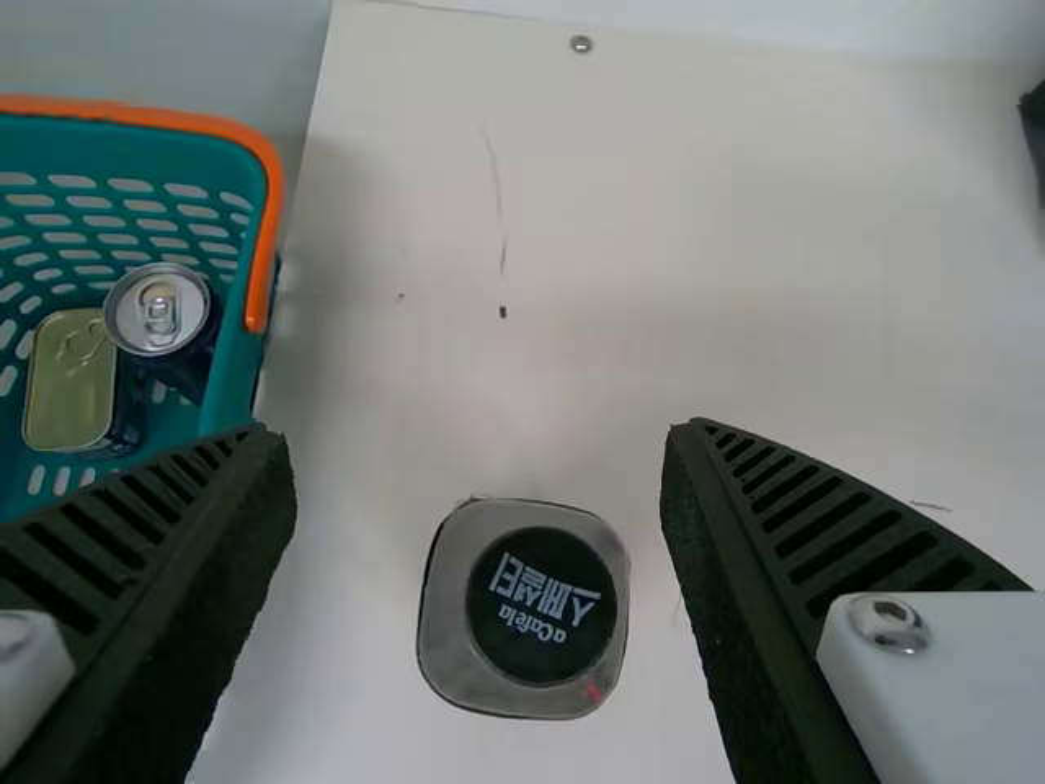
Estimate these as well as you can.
[request] To remove the part of the teal basket located at (106, 196) from the shot by discarding one half, left or right, which half goes?
[reply] left
[request] Which side of the frame should the arm head for if it wants to touch the teal basket located at (106, 196): right or left?
[reply] left
[request] If the tin located at (85, 392) were shoved to the left across the picture, would it head toward the edge or the middle?
[reply] the edge
[request] Suppose the tin located at (85, 392) gets bumped leftward in the photo. Does that move it toward the centre?
[reply] no
